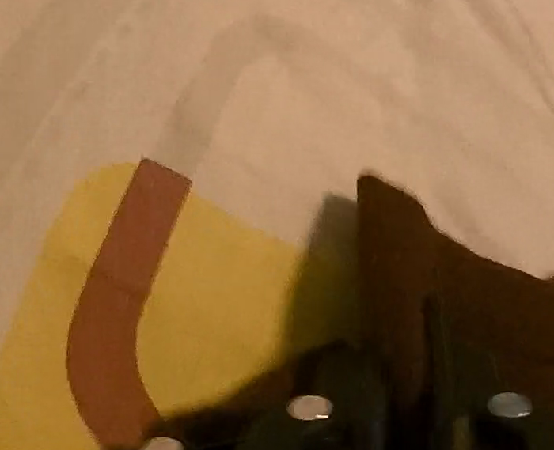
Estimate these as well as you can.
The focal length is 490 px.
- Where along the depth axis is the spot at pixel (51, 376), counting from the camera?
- 3.3 in.
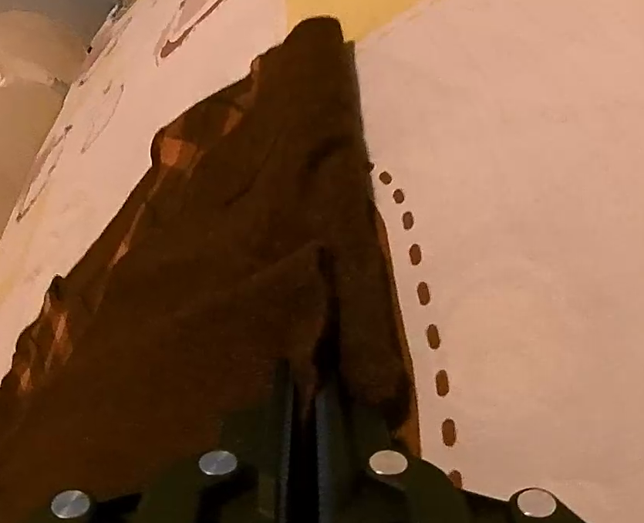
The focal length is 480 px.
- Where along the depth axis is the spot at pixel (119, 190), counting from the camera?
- 14.8 in.
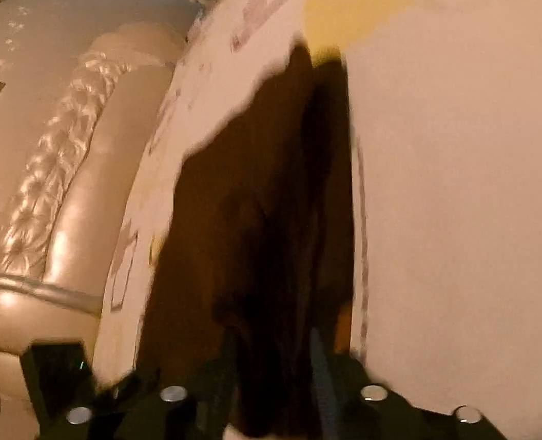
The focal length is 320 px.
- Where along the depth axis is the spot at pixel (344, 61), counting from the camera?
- 8.9 in.
